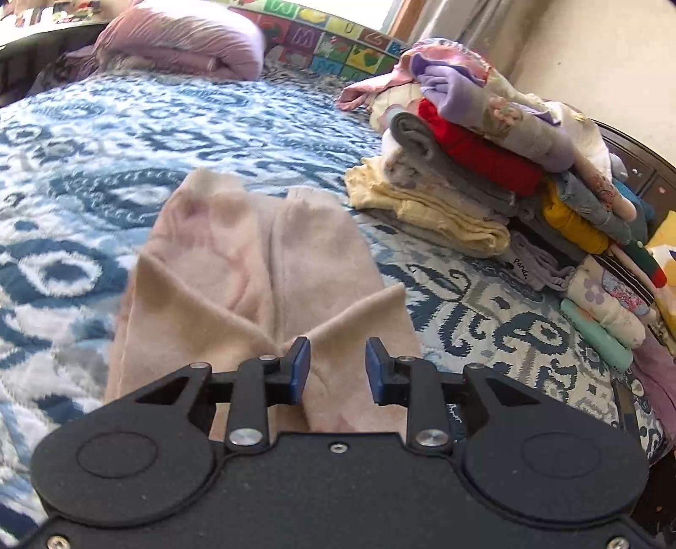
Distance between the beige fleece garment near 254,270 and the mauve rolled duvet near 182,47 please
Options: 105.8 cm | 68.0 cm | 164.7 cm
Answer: 105.8 cm
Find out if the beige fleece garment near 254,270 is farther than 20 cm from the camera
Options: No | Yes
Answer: Yes
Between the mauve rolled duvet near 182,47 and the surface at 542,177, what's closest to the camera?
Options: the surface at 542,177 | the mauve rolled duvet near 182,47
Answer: the surface at 542,177
